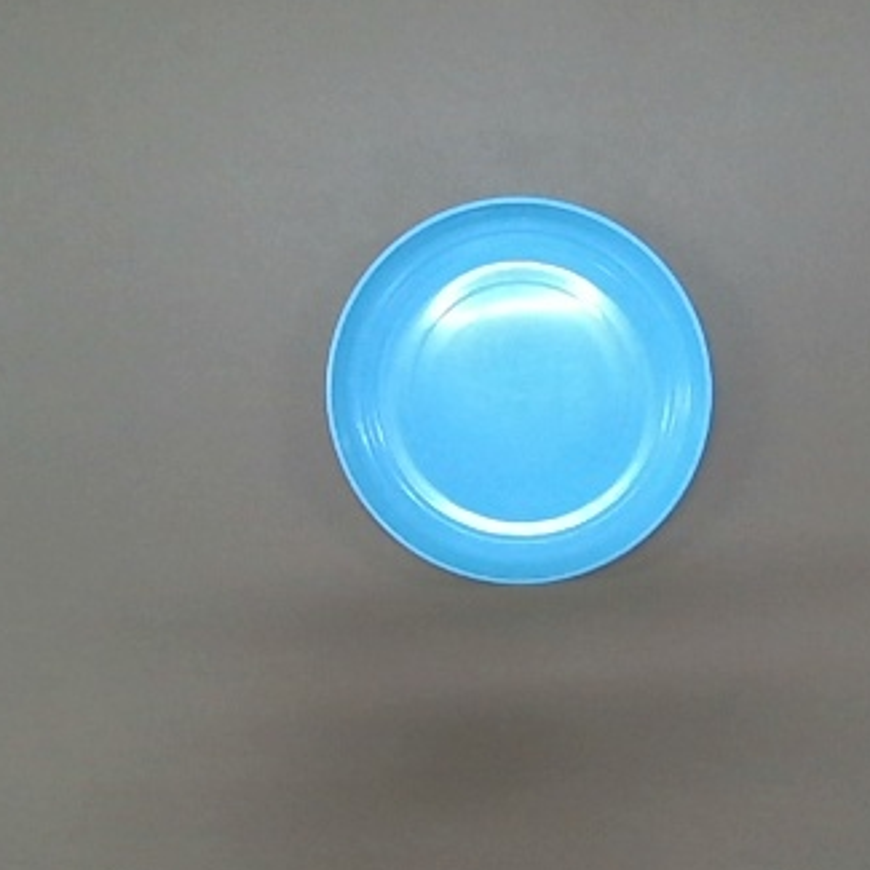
What would you say the width of the blue plate @ x=517, y=373 is?
=> 0.197 m
